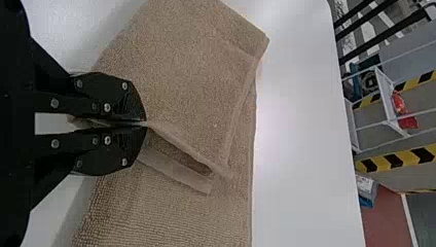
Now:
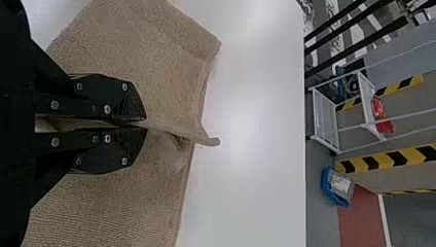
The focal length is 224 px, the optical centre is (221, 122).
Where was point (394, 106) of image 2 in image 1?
[415, 101]
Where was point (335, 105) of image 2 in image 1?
[352, 103]
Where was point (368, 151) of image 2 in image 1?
[390, 149]
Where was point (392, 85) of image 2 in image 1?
[411, 80]
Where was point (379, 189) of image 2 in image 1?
[403, 188]
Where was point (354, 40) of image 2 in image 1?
[365, 38]
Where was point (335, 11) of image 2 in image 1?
[345, 9]
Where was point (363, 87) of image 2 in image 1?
[382, 83]
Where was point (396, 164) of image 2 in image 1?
[422, 161]
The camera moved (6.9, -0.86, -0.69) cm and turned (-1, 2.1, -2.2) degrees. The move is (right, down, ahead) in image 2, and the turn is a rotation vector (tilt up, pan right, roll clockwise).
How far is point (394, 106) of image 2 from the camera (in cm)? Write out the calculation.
Same point in image 1: (415, 101)
Lens distortion: small
Without the rotation = (415, 101) rotated by (1, -2.1, 2.2) degrees = (402, 105)
Disparity in x = 402 - 394 = 8 px, too small to triangulate
Estimated depth ≈ 193.7 cm
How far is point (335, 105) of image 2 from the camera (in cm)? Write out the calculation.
Same point in image 1: (352, 103)
Lens distortion: small
Without the rotation = (352, 103) rotated by (1, -2.1, 2.2) degrees = (342, 104)
Disparity in x = 342 - 335 = 7 px, too small to triangulate
Estimated depth ≈ 237.6 cm
